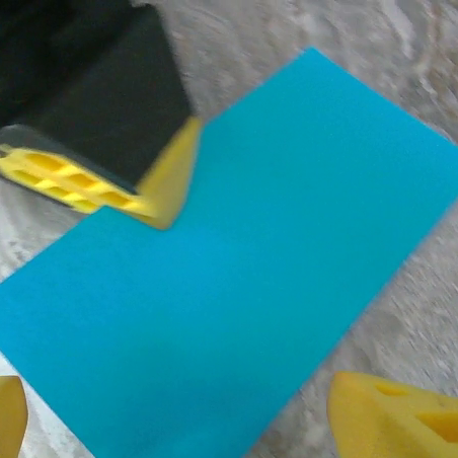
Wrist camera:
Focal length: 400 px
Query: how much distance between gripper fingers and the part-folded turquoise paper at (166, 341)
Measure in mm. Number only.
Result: 39
